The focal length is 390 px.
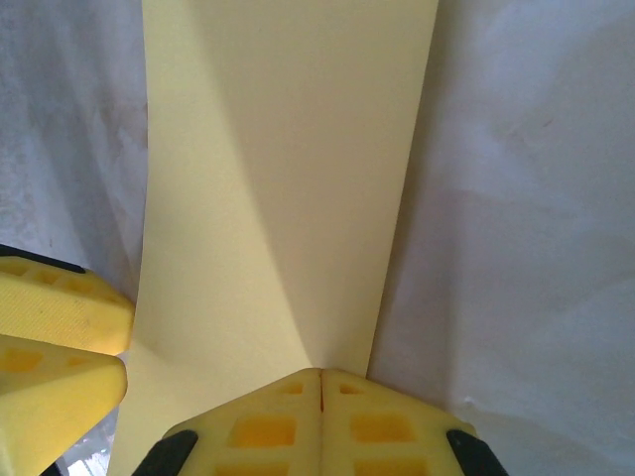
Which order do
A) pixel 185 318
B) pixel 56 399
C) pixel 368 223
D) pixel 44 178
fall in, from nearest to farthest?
pixel 368 223
pixel 56 399
pixel 185 318
pixel 44 178

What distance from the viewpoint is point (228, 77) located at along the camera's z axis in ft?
0.324

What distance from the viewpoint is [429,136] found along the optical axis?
0.068m

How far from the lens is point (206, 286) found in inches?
4.72

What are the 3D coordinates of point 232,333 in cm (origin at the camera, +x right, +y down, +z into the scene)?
(-2.5, 2.7, 11.5)

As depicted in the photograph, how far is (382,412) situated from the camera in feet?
0.232

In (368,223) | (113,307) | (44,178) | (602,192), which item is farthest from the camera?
(44,178)

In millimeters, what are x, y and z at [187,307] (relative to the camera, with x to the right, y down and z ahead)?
(-43, 22, 129)

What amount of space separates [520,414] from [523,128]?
47 mm

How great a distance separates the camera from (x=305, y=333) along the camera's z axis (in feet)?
0.311

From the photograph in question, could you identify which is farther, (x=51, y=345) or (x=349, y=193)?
(x=51, y=345)

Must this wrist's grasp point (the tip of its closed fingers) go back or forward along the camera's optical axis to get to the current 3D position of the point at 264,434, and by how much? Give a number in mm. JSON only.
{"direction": "back", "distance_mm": 23}

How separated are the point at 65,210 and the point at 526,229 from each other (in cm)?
21.0

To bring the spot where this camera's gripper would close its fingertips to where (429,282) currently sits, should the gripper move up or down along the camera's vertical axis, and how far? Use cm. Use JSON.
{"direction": "up", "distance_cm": 2.8}

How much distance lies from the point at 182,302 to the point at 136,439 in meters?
0.079

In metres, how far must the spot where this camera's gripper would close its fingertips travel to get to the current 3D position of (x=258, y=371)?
0.024

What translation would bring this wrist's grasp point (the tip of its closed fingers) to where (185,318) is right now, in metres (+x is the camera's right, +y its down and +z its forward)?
(-0.045, -0.010, 0.038)

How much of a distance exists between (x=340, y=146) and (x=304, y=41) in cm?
2.4

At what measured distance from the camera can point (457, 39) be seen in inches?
2.45

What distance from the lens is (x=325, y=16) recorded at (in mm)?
77

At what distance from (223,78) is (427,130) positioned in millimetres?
58

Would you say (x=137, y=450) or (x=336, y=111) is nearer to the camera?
(x=336, y=111)

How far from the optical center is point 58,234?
0.689 ft

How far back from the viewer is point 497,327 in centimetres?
6.6

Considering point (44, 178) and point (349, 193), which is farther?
point (44, 178)

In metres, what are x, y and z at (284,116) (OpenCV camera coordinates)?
(-0.008, -0.029, 0.089)

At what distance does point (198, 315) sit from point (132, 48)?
0.299 ft
